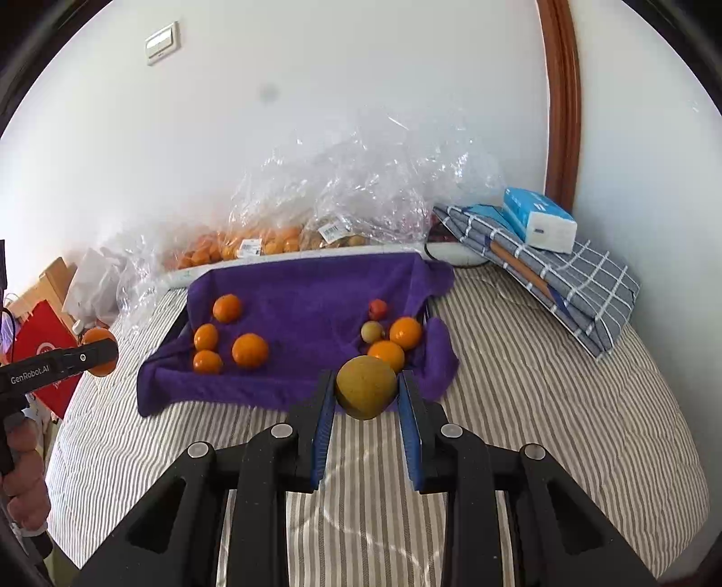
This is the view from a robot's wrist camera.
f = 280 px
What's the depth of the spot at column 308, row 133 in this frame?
16.9 in.

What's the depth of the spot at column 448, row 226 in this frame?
15.6 in.

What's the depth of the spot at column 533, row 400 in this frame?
8.7 in.

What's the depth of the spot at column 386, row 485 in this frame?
7.3 in.

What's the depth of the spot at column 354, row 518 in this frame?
6.6 in.

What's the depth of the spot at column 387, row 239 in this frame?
15.5 in.

